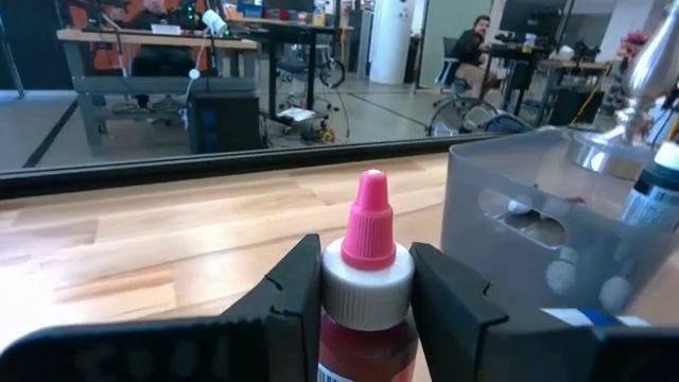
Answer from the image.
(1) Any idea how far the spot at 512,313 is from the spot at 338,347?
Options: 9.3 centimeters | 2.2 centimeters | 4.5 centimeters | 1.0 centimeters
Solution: 4.5 centimeters
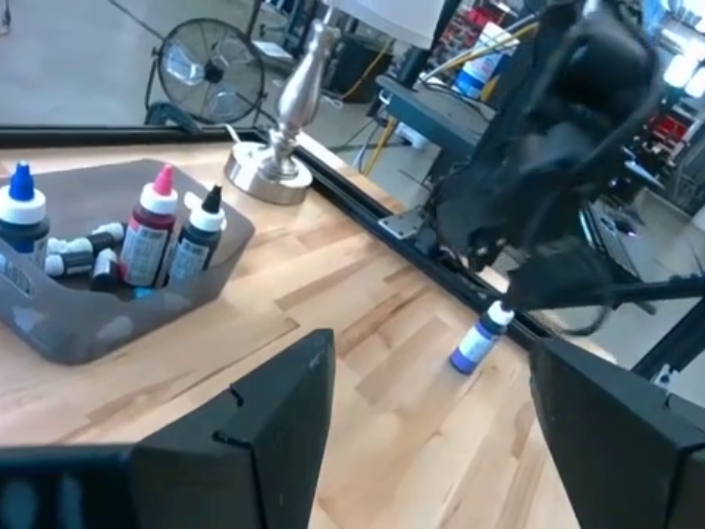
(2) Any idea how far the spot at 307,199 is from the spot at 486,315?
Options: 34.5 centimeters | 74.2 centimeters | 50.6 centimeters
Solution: 34.5 centimeters
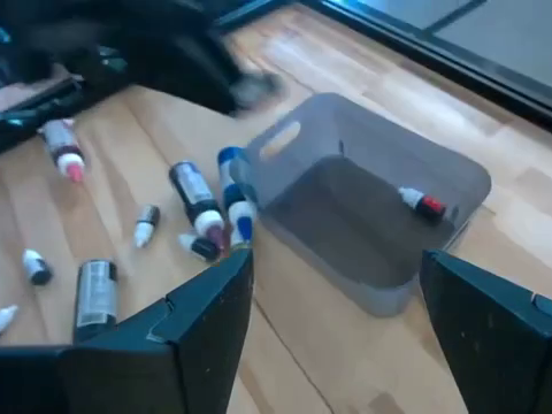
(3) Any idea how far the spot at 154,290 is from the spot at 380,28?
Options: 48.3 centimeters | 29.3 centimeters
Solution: 48.3 centimeters
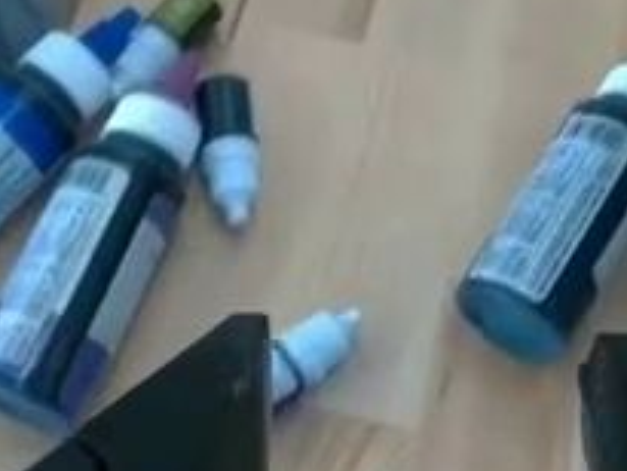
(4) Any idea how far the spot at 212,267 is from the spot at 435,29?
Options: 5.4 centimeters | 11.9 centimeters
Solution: 11.9 centimeters
